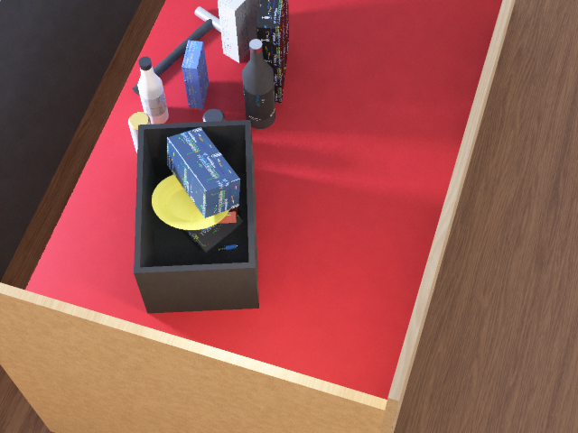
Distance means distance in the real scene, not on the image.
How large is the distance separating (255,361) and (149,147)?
75.3 cm

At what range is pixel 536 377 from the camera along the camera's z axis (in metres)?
2.959

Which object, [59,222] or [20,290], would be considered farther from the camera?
[59,222]

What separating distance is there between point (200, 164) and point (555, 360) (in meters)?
1.314

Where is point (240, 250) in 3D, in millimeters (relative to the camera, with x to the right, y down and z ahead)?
(-116, 81, 2461)

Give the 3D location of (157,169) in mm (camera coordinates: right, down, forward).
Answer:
(-323, -117, 2528)

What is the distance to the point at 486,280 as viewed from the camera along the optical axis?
3.108 m

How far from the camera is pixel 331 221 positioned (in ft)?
8.196

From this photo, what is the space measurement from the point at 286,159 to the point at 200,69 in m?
0.310

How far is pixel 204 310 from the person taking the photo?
2.389 m

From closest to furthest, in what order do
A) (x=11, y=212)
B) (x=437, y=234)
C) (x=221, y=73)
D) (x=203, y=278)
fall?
(x=437, y=234) → (x=203, y=278) → (x=221, y=73) → (x=11, y=212)

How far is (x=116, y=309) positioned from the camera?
2394 millimetres

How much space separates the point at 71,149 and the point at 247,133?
3.825ft

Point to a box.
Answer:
(203, 172)

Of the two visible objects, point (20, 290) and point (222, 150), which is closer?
point (20, 290)

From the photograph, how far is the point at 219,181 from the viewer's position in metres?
2.246

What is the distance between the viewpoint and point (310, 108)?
2.656 metres

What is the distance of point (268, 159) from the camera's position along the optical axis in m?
2.585
